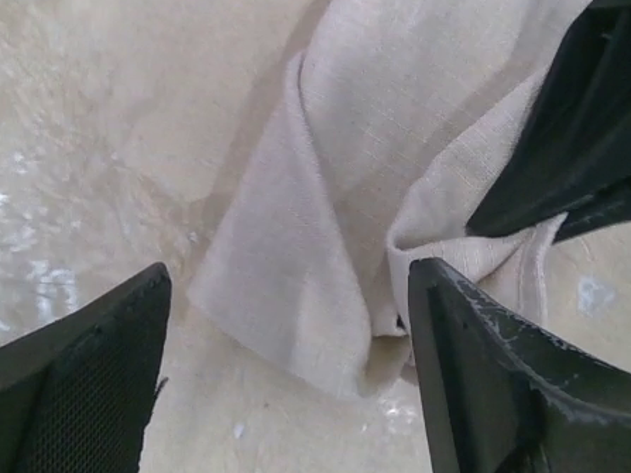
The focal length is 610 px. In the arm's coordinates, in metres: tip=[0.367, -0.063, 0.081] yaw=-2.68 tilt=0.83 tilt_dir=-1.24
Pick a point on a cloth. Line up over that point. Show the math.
Cloth: at (411, 84)
Going straight down, the gripper lands at: (283, 242)
Gap right in the picture ~ 0.050 m
Gap up in the picture ~ 0.057 m
Picture right, in the arm's axes = (cos(yaw), sin(yaw)) = (cos(-2.68), sin(-2.68)) = (-0.895, -0.445)
Picture up, in the arm's axes = (-sin(yaw), cos(yaw)) = (0.445, -0.895)
Move = gap right * picture right + gap up * picture up = 0.050 * (-0.895, -0.445) + 0.057 * (0.445, -0.895) = (-0.019, -0.073) m
Goal = tip + move = (0.367, -0.063) + (-0.019, -0.073) = (0.348, -0.136) m
Distance to move = sqrt((-0.019)**2 + (-0.073)**2) = 0.075 m
Already lined up (within 0.02 m)? 0.075 >= 0.02, so no
